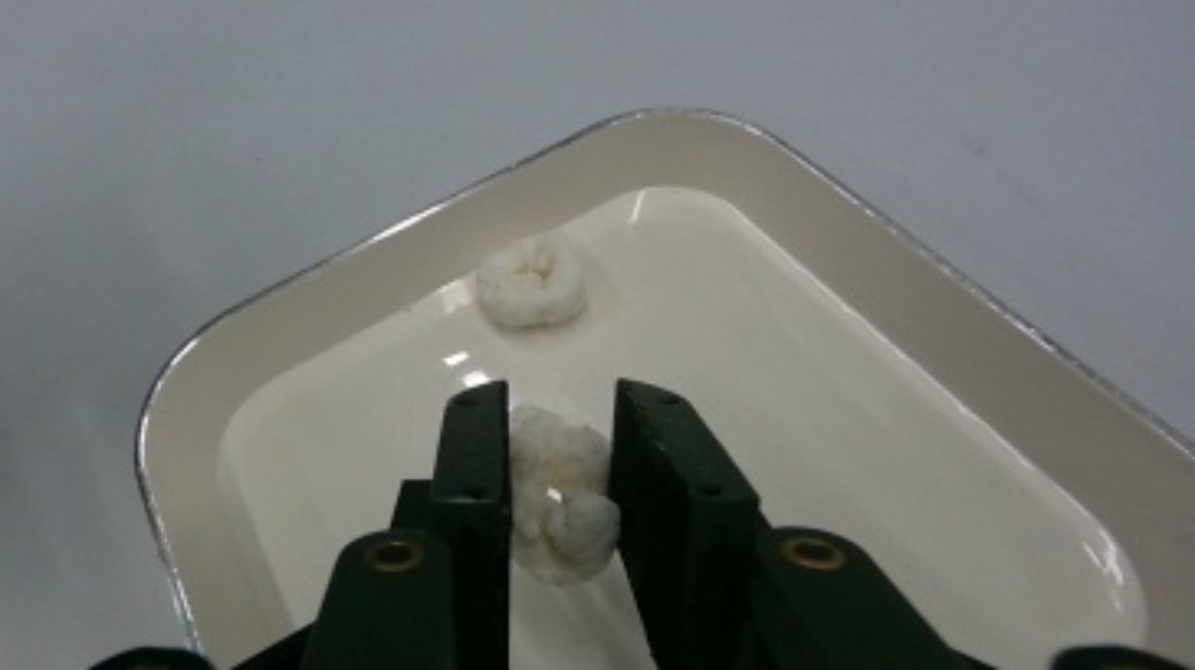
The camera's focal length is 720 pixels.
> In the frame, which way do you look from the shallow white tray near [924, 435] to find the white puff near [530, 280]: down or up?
up
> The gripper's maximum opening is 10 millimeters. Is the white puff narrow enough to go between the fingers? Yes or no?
no
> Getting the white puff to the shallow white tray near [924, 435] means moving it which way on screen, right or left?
right
